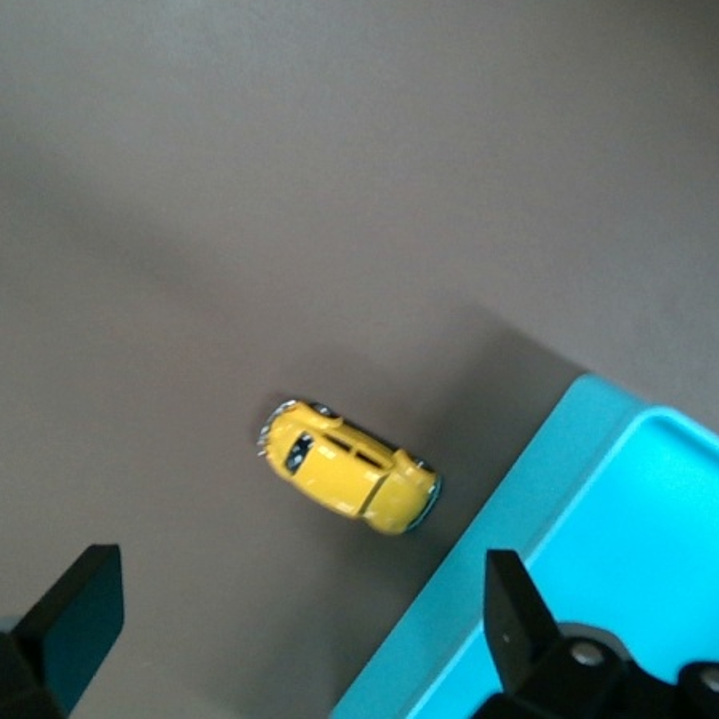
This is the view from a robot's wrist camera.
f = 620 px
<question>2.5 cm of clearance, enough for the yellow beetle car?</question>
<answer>no</answer>
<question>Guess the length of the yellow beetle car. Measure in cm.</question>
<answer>11.1</answer>
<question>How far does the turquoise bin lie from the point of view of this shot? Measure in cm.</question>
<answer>39.9</answer>
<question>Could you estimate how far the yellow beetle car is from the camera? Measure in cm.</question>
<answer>35.7</answer>
